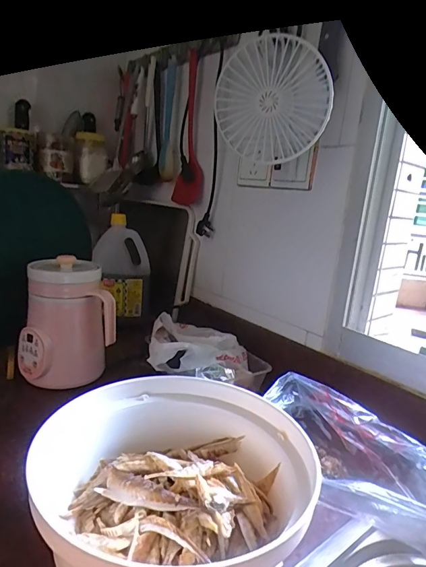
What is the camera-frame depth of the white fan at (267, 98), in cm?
51.9
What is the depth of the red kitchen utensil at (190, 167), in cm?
80.9
